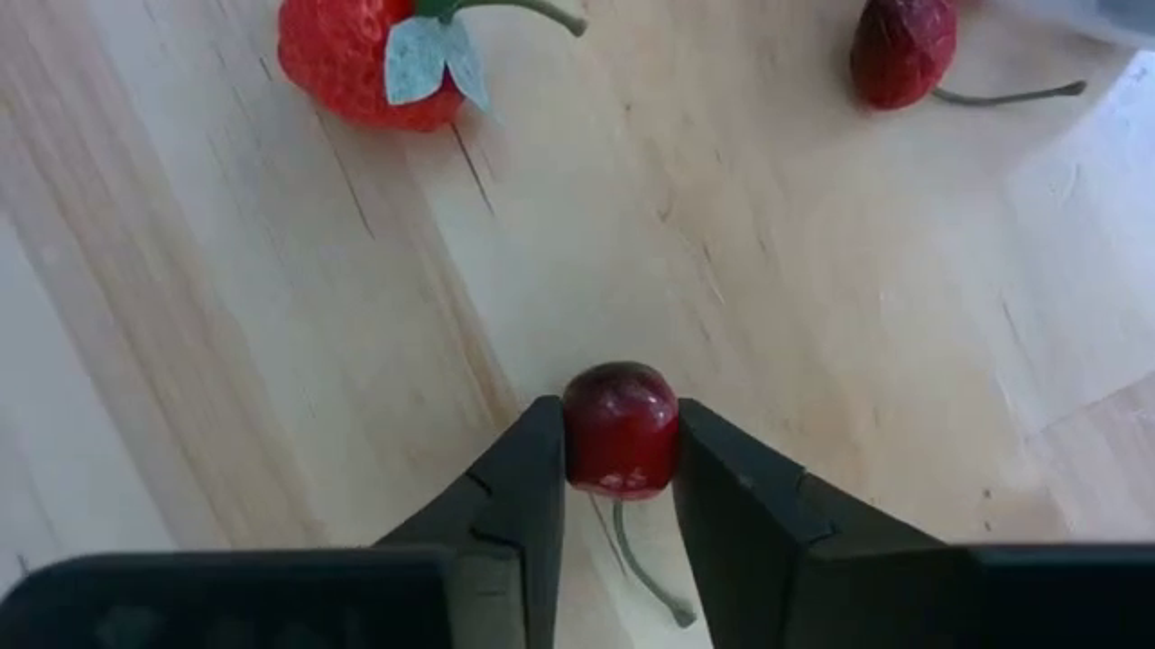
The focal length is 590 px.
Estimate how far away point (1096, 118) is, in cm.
12.1
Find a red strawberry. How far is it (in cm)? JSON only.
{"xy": [376, 58], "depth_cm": 9.0}
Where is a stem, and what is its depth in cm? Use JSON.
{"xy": [1009, 98], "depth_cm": 12.1}
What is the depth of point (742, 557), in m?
0.07
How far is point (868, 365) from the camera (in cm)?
11.9
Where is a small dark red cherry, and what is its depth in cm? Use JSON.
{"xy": [621, 429], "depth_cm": 9.6}
